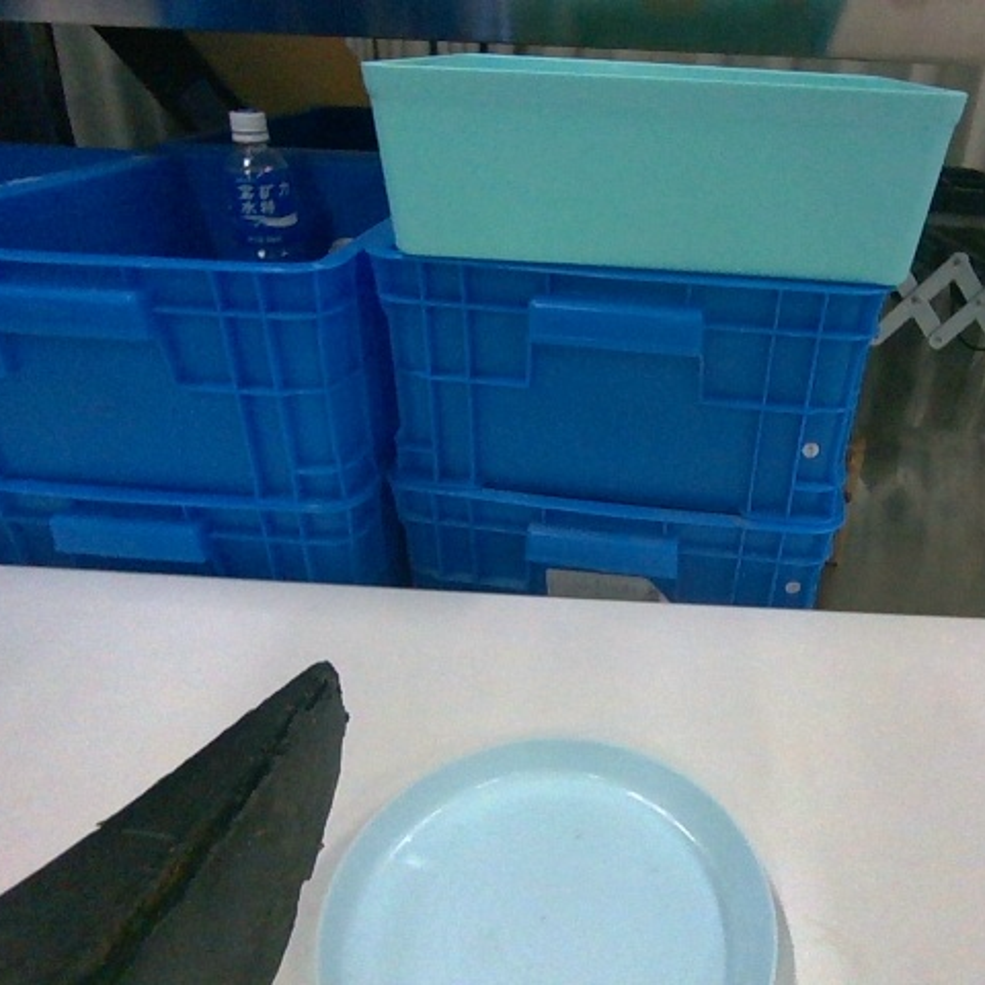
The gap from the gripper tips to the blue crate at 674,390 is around 43.1 cm.
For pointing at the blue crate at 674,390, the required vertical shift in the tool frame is down.
